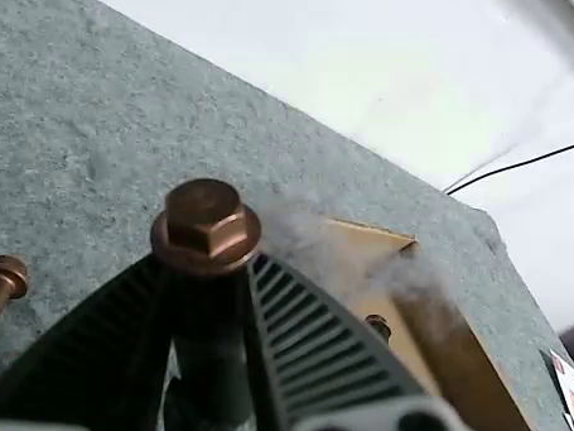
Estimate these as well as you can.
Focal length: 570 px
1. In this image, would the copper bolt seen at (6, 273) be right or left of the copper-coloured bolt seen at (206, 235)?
left
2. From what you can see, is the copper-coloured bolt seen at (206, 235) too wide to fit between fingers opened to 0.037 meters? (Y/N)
N
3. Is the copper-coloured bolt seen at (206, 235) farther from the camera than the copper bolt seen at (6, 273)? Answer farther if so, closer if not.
closer
